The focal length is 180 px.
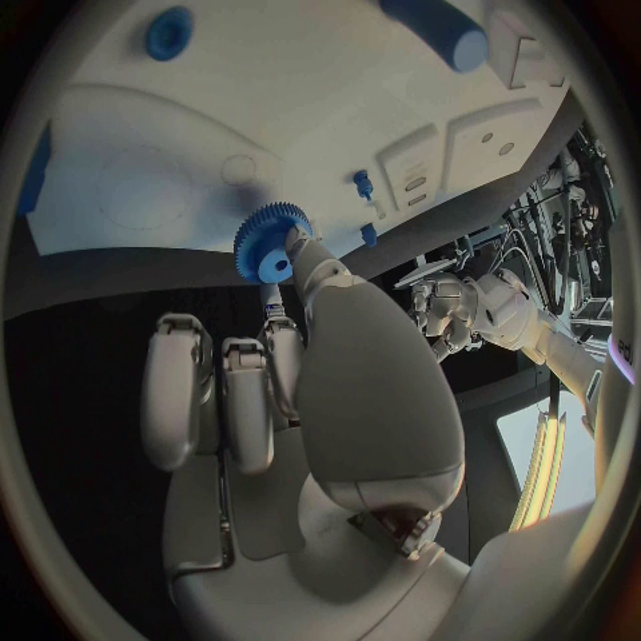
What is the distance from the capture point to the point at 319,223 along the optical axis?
0.638 ft

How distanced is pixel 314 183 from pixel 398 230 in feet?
0.74

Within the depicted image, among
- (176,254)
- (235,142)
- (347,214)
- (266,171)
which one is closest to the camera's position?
(235,142)

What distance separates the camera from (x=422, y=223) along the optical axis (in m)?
0.29

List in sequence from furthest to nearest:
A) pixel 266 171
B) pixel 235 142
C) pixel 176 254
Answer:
pixel 176 254 → pixel 266 171 → pixel 235 142

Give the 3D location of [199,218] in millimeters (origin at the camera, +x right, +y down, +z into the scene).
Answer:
(-92, -64, 116)

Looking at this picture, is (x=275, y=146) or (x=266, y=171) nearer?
(x=275, y=146)

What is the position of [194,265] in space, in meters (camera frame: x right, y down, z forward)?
(-0.140, -0.050, 0.176)

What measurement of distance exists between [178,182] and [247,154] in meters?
0.05

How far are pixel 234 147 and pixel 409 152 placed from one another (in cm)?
12.8

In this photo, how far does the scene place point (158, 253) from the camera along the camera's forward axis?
0.13 meters

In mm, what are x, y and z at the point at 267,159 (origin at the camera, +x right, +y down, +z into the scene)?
(-31, -82, 96)

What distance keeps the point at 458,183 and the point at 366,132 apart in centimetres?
16.5

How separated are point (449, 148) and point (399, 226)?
17.0cm

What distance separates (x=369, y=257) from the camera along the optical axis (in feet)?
1.32

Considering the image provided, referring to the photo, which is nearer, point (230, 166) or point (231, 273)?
point (230, 166)

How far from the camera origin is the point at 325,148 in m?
0.10

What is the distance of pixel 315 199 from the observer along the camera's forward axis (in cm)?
15.3

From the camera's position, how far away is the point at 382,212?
0.600 feet

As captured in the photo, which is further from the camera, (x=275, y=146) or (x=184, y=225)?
(x=184, y=225)

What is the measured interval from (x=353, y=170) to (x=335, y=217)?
0.211 feet

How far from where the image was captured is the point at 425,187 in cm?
16.1

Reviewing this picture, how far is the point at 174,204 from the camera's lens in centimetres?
9.2
